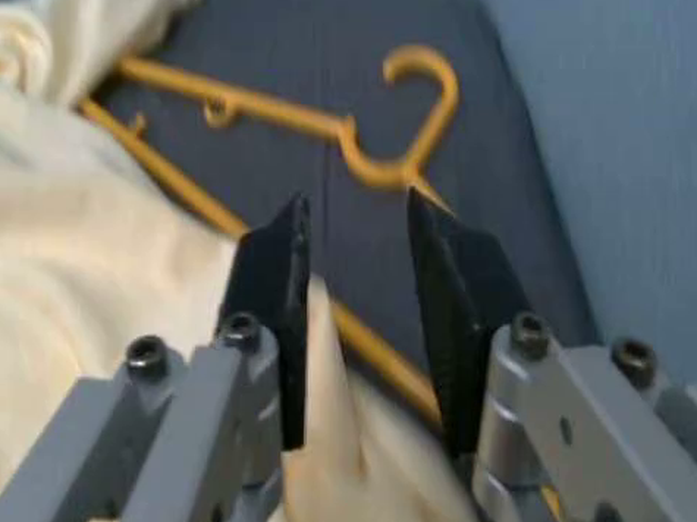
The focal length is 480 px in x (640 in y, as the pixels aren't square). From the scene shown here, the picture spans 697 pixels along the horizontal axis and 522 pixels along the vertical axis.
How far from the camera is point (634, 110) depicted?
271 millimetres

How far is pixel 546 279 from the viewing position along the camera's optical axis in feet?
1.014

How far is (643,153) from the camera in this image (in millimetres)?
263

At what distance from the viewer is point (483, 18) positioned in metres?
0.475

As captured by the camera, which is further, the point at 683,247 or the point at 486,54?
the point at 486,54

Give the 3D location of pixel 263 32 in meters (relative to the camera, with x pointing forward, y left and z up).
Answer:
(0.426, 0.078, 0.156)

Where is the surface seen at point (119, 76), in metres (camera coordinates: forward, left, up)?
(0.369, 0.184, 0.111)

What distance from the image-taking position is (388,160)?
1.139ft

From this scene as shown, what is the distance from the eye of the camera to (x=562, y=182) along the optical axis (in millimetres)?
347

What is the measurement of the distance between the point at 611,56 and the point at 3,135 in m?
0.366

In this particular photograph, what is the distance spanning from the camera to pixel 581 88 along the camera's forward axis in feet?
1.054

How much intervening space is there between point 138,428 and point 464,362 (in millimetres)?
60

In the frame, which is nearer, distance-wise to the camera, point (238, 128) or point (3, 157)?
point (3, 157)

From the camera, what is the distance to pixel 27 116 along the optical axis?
0.920 feet

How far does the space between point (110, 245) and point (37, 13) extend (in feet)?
0.757

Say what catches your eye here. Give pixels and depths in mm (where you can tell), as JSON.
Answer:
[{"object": "shirt", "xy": [15, 291], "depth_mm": 210}, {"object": "hanger", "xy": [325, 131]}]
